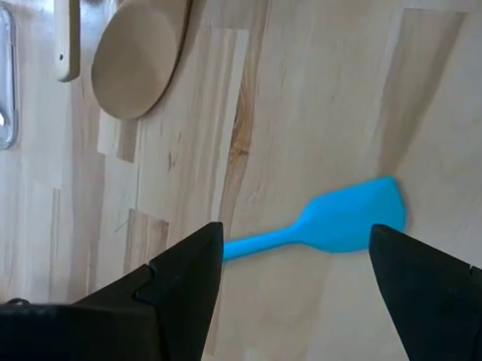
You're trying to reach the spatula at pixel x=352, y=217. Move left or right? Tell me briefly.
I'm going with right.
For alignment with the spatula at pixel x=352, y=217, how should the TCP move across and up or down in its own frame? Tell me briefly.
Shift 4 centimetres to the right and 3 centimetres down.
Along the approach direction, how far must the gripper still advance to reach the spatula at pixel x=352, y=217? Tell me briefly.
About 9 centimetres, forward only.
